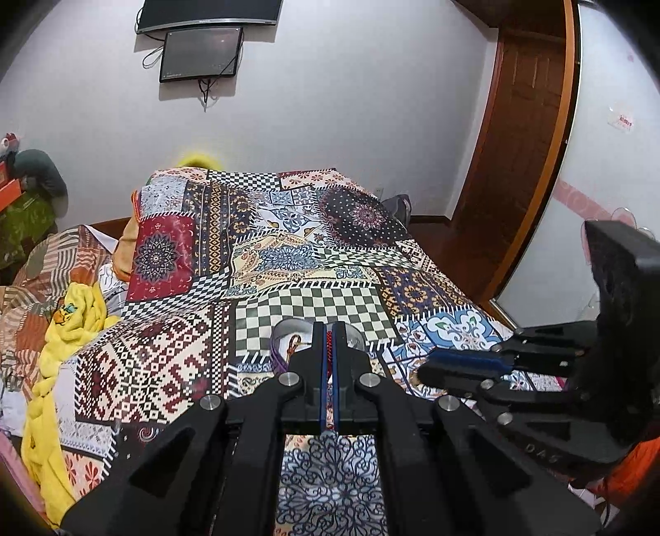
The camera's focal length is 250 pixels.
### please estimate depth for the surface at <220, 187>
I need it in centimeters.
64.5 centimeters

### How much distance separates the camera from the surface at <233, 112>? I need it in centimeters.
107.5 centimeters

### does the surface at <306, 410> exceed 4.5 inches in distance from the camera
no

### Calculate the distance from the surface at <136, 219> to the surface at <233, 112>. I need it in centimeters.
89.6 centimeters

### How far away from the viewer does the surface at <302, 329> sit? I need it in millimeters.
265 millimeters

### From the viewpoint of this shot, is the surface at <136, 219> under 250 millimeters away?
no

